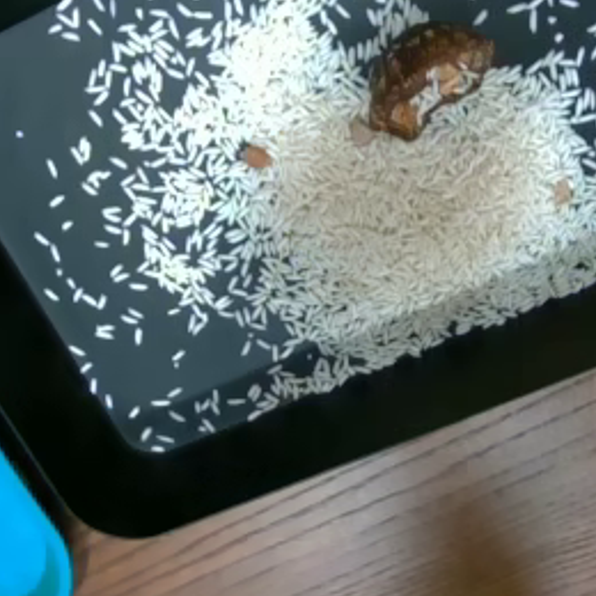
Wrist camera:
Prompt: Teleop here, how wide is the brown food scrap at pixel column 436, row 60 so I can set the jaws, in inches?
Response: approximately 1.0 inches

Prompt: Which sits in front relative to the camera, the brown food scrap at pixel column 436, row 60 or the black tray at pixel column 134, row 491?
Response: the brown food scrap

